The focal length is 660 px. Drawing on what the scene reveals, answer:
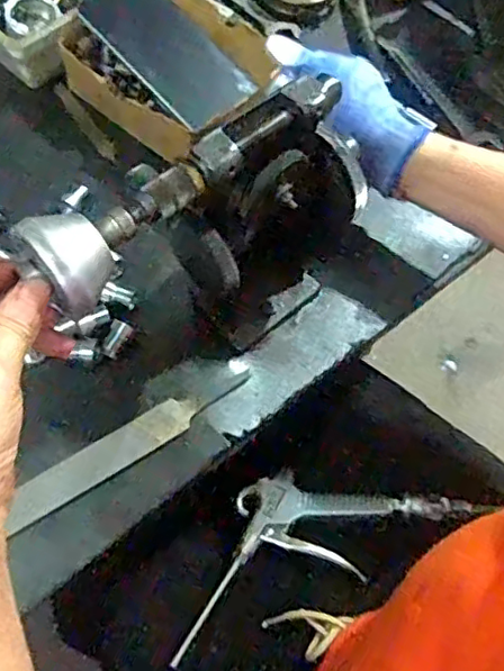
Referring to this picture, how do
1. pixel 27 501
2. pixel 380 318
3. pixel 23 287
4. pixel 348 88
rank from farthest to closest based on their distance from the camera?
1. pixel 380 318
2. pixel 348 88
3. pixel 27 501
4. pixel 23 287

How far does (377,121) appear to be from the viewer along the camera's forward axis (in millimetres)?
453

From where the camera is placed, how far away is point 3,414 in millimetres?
263

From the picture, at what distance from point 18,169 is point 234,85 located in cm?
19.7

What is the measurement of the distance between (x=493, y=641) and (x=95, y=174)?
0.419 meters

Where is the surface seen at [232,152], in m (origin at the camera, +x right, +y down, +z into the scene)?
(-0.010, -0.096, 0.335)

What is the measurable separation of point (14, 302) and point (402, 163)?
0.292 meters

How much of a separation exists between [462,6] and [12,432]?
22.29 inches

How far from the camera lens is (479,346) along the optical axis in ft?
3.921

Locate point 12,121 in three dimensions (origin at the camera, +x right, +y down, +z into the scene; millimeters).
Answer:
(-209, -187, 547)

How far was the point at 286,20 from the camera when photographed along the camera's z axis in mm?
631

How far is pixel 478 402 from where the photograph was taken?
1.170 meters

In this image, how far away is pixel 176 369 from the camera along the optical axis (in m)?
0.460

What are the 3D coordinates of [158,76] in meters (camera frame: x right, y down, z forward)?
(-0.083, -0.228, 0.555)

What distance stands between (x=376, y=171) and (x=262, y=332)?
14.0cm

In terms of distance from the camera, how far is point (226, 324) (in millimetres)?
482

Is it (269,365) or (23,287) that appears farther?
(269,365)

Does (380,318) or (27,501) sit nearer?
(27,501)

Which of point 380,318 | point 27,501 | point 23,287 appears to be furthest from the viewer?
point 380,318

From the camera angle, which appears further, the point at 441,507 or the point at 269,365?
the point at 441,507

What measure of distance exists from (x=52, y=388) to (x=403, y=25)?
0.499m

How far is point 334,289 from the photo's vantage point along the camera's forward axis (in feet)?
1.661

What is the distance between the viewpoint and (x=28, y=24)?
0.562m
